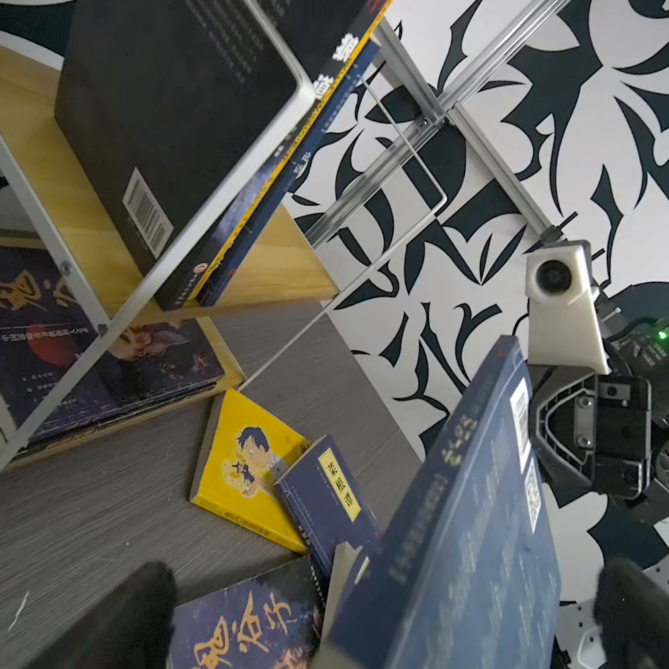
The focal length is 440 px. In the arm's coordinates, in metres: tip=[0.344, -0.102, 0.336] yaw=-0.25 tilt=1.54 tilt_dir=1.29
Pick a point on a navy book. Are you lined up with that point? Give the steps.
Navy book: pixel (249, 631)
Going straight down, the gripper lands at: (378, 591)
Gap right in the image ≈ 0.147 m, after correcting for the viewing angle (in raw pixels, the point is left of the landing spot)
Gap up in the image ≈ 0.169 m, after correcting for the viewing angle (in raw pixels, the point is below the landing spot)
Image right, in the arm's axes = (cos(yaw), sin(yaw)) = (cos(-0.25), sin(-0.25)) = (0.969, -0.247)
Image up, in the arm's axes = (-sin(yaw), cos(yaw)) = (0.247, 0.969)
Move = gap right · image right + gap up · image up = 0.147 · (0.969, -0.247) + 0.169 · (0.247, 0.969) = (0.184, 0.127) m
New position = tip + move = (0.344, -0.102) + (0.184, 0.127) = (0.528, 0.025) m
Distance to move = √(0.184² + 0.127²) = 0.224 m
Lined up (within 0.02 m)? 0.224 ≥ 0.02, so no
